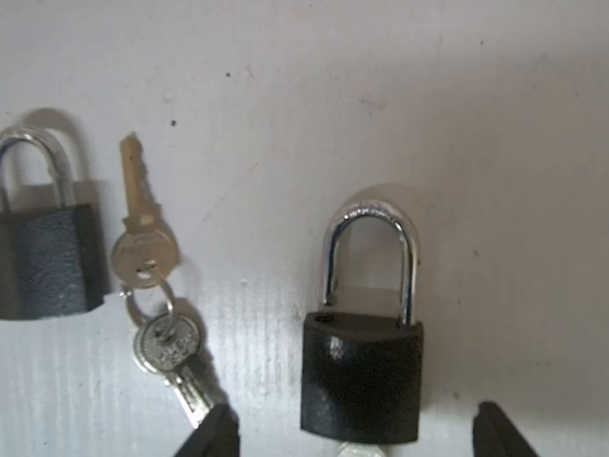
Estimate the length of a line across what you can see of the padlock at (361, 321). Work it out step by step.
Real size ~ 3.1 cm
Edge pixels: (305, 319), (420, 324)
Size in the image = sqrt((420 - 305)**2 + (324 - 319)**2) = 115 px
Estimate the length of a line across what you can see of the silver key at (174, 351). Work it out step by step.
Real size ~ 2.6 cm
Edge pixels: (149, 322), (209, 392)
Size in the image = sqrt((209 - 149)**2 + (392 - 322)**2) = 92 px
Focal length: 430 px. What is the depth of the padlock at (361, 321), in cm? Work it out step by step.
Depth = focal length * real size / size in the image = 430 * 3.1 / 115 = 11.6 cm
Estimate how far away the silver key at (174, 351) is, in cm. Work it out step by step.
Depth = focal length * real size / size in the image = 430 * 2.6 / 92 = 12.2 cm
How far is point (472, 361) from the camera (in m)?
0.119
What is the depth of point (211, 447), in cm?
7.8
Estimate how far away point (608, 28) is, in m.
0.108
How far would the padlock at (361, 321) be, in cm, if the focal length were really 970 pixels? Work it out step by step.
Depth = focal length * real size / size in the image = 970 * 3.1 / 115 = 26.1 cm
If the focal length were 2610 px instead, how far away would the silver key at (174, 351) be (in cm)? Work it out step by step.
Depth = focal length * real size / size in the image = 2610 * 2.6 / 92 = 73.8 cm
